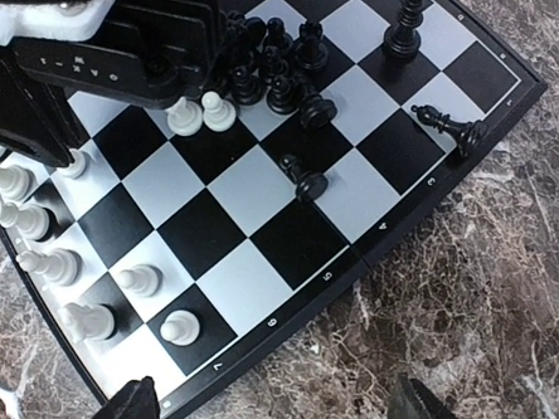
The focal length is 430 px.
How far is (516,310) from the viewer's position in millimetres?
193

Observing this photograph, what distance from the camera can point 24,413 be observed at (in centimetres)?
20.1

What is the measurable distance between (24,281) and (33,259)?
0.148 ft

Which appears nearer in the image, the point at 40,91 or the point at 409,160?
the point at 40,91

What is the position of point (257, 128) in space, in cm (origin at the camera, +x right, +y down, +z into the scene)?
(-1.1, -3.9, 20.4)

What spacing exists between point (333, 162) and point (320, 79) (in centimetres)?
4.4

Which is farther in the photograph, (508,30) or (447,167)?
(508,30)

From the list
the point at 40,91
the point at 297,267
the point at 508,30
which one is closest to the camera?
the point at 40,91

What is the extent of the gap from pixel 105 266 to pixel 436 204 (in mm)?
160

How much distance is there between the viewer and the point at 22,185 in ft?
0.67

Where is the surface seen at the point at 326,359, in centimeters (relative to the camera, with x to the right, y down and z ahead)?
(2.2, 7.1, 19.7)

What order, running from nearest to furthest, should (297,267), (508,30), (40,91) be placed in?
1. (40,91)
2. (297,267)
3. (508,30)

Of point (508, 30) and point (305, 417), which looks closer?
point (305, 417)

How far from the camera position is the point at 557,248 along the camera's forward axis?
7.72 inches

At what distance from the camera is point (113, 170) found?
8.13 inches

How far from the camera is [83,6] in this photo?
3.05 inches

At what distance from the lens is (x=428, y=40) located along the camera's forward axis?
207 mm

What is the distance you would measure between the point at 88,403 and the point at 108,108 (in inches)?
6.25

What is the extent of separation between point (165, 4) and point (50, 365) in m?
0.20

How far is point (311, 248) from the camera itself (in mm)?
191

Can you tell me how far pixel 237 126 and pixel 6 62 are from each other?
0.11m

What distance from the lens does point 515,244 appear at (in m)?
0.20

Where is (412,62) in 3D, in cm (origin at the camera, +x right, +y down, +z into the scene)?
(6.8, -7.5, 20.5)
